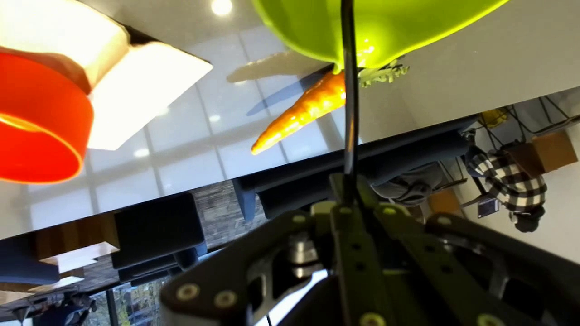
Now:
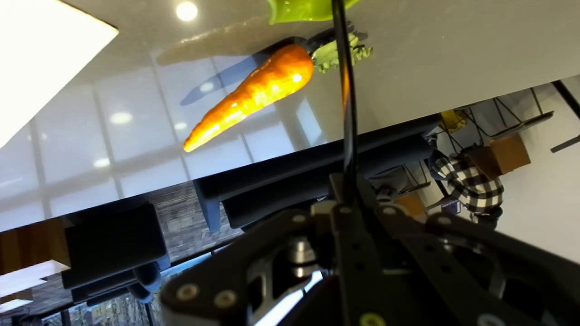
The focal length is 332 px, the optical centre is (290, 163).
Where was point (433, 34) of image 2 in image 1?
[466, 50]
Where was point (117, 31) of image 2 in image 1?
[212, 66]
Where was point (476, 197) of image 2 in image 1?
[515, 195]
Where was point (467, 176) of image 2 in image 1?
[507, 173]
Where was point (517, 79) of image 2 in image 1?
[555, 81]
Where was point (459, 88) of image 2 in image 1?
[493, 92]
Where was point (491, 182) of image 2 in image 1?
[533, 180]
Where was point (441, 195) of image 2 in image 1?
[478, 193]
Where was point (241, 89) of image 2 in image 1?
[298, 105]
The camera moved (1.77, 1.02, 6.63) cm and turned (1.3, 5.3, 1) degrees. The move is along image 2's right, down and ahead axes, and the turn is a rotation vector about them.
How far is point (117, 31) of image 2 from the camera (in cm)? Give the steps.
In image 1: (212, 66)
Lens distortion: small
With the camera's turn undone = (212, 66) rotated by (-1.3, -5.3, -1) degrees = (178, 73)
Parallax in x = 178 - 117 = 61 px
Pixels from centre = 178 - 290 = -112 px
Depth = (focal length * move right - pixels from centre * move ahead) / parallax = (332 * 1.77 - (-112) * 6.63) / 61 = (587.64 - (-742.56)) / 61 = 1330.2 / 61 = 21.8 cm
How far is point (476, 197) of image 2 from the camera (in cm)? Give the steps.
In image 1: (515, 195)
Lens distortion: small
With the camera's turn undone = (515, 195) rotated by (-1.3, -5.3, -1) degrees = (474, 197)
Parallax in x = 474 - 476 = -2 px, too small to triangulate
Depth by eye: about 335.9 cm
